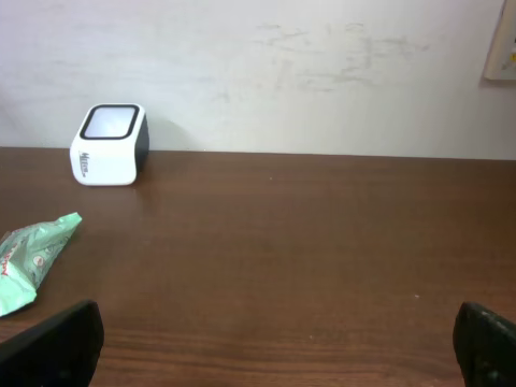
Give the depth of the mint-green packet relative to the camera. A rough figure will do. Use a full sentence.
The distance between the lens and the mint-green packet is 29 cm.
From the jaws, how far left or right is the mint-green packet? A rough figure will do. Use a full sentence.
The arm's lateral step to align the jaws with the mint-green packet is 23 cm to the left.
